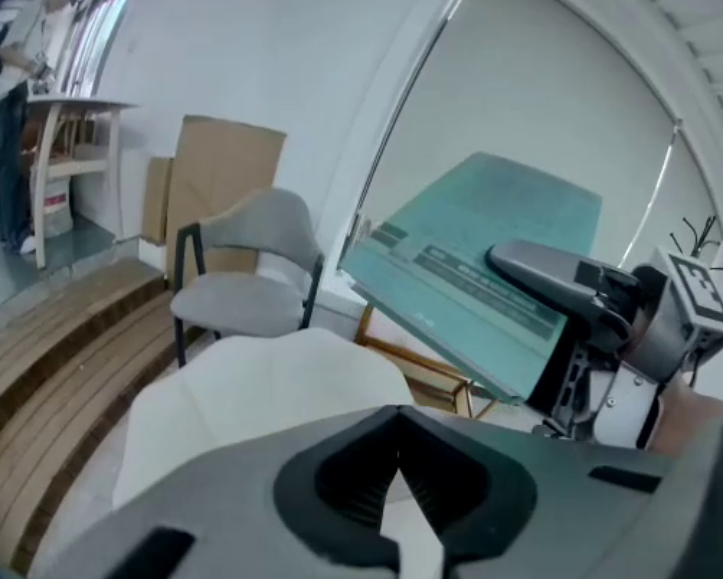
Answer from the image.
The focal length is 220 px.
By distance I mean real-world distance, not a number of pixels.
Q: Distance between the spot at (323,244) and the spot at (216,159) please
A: 658 mm.
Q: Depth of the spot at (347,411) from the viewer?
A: 582 mm.
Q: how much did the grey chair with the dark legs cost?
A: i can't tell what the chair cost from a photo.
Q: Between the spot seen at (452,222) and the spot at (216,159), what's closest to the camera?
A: The spot seen at (452,222).
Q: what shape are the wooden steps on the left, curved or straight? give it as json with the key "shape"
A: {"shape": "curved"}
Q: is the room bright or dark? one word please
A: bright
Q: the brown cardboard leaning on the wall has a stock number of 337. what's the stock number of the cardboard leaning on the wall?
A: it's 337
